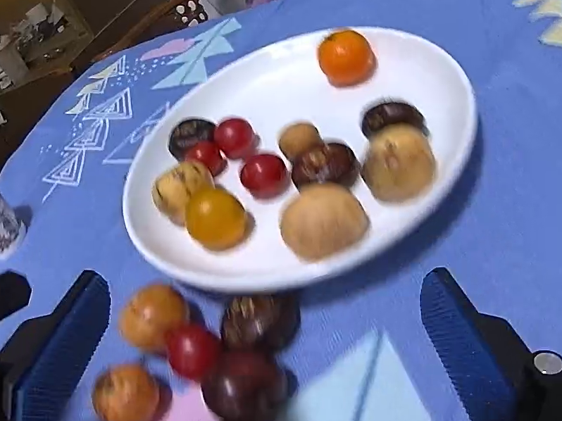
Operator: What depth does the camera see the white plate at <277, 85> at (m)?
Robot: Around 0.388 m
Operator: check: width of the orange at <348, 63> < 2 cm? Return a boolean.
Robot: False
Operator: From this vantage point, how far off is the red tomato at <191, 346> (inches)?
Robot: Around 8.1 in
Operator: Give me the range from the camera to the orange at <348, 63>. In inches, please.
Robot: Around 13.2 in
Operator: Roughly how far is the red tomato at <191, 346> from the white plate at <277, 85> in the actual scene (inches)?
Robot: Around 9.7 in
